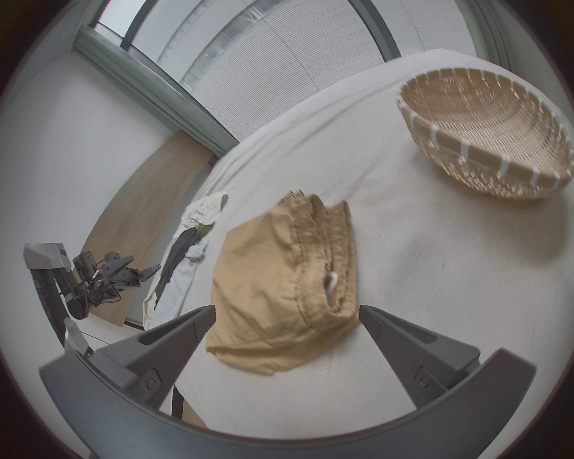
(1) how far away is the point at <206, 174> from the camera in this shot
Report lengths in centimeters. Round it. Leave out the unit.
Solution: 127
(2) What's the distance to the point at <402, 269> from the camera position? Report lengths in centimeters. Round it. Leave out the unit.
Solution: 13
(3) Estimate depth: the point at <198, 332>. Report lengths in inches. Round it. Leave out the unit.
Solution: 3
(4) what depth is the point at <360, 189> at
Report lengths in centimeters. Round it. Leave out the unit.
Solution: 21
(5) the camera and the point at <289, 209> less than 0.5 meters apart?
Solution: Yep
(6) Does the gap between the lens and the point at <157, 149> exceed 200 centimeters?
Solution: Nope
